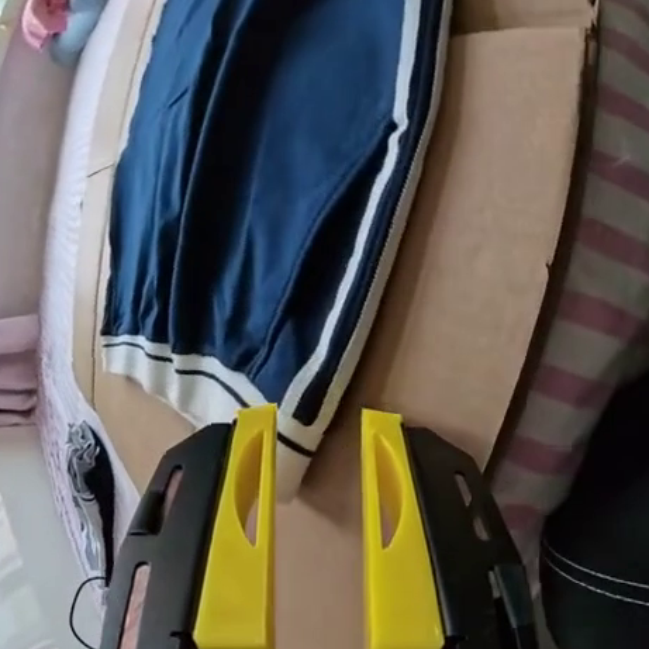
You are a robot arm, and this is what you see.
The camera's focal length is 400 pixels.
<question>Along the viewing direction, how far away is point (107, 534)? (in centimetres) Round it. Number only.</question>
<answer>127</answer>
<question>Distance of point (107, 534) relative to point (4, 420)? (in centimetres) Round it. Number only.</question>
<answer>283</answer>
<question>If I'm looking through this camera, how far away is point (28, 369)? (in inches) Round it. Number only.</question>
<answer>126</answer>
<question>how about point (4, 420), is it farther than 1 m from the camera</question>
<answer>Yes</answer>
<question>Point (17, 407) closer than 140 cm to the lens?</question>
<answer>No</answer>
